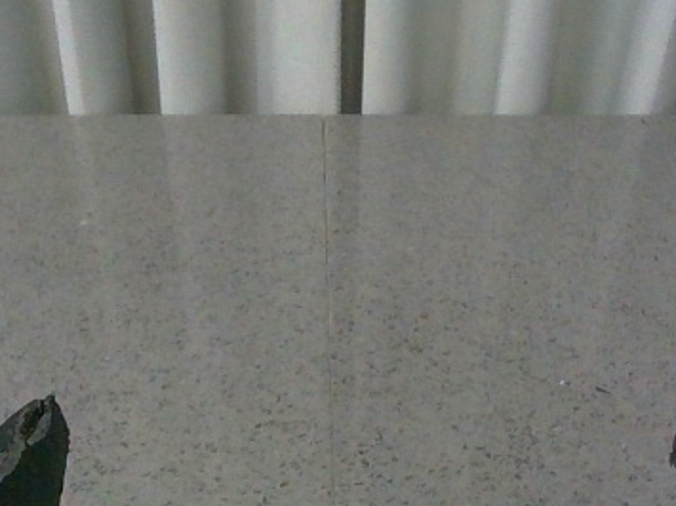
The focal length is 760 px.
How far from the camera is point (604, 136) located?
63.3cm

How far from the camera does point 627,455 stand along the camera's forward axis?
0.323 m

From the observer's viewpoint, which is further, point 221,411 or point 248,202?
point 248,202

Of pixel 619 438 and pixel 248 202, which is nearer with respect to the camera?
pixel 619 438

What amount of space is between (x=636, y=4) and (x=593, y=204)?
24.3 cm

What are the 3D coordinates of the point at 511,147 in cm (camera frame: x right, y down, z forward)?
(13.5, -8.3, 60.5)

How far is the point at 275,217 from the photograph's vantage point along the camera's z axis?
0.491 meters

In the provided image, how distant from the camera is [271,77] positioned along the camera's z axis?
67.2 cm

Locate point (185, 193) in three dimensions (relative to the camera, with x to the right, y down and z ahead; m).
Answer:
(-0.105, -0.041, 0.516)

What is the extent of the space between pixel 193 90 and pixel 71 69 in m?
0.105

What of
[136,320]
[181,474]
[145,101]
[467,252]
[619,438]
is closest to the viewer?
[181,474]

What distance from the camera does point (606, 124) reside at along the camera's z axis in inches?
25.76

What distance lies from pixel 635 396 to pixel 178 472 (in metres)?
0.208

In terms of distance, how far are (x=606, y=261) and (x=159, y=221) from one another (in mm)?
275

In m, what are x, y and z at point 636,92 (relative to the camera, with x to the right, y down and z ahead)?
(0.267, -0.144, 0.694)

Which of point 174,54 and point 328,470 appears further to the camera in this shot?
point 174,54

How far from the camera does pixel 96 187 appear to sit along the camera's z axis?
51.7cm

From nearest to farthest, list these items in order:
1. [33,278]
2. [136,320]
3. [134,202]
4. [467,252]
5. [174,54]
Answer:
[136,320]
[33,278]
[467,252]
[134,202]
[174,54]

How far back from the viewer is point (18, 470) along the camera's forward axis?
0.082m

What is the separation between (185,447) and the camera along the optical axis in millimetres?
313

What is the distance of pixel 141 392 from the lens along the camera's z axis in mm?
341

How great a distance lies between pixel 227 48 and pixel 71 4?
13.6cm

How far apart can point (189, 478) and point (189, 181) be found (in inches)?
10.82
